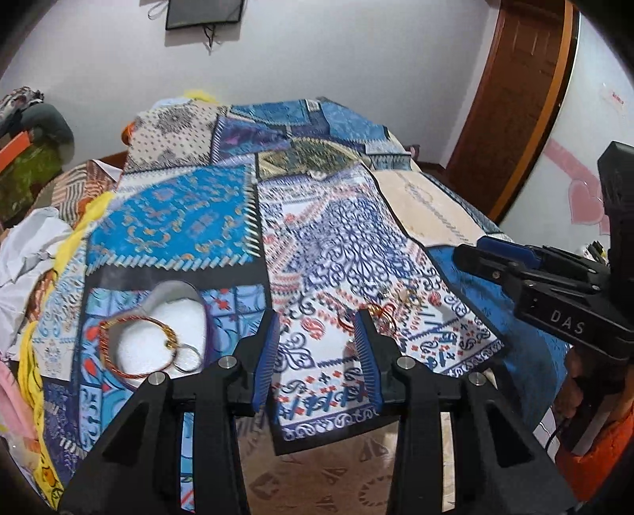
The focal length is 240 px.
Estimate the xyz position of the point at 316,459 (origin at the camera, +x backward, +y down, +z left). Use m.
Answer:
(-0.093, 0.105, 0.001)

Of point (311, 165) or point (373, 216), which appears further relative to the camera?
point (311, 165)

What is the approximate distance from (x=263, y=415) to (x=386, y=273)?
0.475ft

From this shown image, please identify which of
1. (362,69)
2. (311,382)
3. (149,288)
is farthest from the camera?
(362,69)

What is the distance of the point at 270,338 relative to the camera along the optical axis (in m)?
0.10

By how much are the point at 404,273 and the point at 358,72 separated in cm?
155.2

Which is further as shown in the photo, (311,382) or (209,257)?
(209,257)

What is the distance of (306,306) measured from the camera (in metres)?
0.17

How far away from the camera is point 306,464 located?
0.09m

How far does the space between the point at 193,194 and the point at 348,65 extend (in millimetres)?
1428

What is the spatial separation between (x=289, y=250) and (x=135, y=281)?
0.16 m

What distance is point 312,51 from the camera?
3.394 ft

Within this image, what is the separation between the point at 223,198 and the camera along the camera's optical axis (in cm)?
29.3

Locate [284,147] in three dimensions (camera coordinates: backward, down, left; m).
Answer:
(-0.458, -0.220, 0.068)

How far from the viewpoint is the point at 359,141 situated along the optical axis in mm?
638

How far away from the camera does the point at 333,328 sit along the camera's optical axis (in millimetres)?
162

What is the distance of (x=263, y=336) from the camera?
9.7cm

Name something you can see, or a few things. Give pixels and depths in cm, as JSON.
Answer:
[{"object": "bed", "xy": [190, 221], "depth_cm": 25.9}, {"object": "white dish", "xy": [174, 300], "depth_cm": 17.1}]
